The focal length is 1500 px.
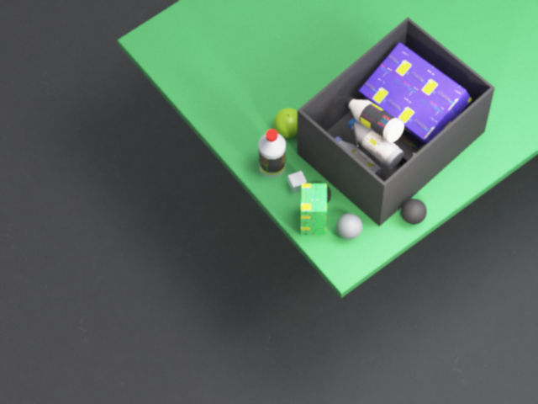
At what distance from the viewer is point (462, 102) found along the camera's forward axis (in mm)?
3788

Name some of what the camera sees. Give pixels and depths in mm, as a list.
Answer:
- cube [296, 181]: 3847 mm

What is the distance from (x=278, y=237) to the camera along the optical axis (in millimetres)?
4527

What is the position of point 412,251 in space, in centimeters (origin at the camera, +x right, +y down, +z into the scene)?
(43.0, 14.8, 450.1)

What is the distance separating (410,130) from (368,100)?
0.165 m

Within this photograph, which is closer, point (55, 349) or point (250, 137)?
point (250, 137)

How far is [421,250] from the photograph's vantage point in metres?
4.501

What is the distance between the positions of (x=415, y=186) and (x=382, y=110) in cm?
22.6

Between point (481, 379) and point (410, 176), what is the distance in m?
0.851

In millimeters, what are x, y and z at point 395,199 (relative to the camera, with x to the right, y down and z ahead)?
(318, -7, 3766)

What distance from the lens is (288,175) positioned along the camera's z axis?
3855 millimetres

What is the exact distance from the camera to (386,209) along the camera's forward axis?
3.766 meters

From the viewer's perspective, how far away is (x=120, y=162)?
4.656 metres

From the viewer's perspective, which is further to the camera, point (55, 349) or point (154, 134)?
point (154, 134)

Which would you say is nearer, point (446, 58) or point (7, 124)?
point (446, 58)

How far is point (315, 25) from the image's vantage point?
4.115 metres

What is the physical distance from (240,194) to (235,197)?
0.018 metres

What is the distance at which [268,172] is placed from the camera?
3.876 meters
